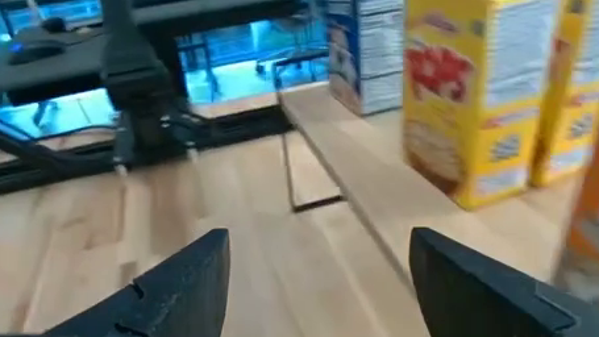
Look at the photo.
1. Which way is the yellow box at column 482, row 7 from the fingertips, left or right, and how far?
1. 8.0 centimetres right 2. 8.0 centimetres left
1
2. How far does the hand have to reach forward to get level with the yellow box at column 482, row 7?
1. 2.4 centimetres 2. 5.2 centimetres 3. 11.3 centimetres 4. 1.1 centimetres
3
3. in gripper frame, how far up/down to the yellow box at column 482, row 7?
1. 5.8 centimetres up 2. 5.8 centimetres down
1
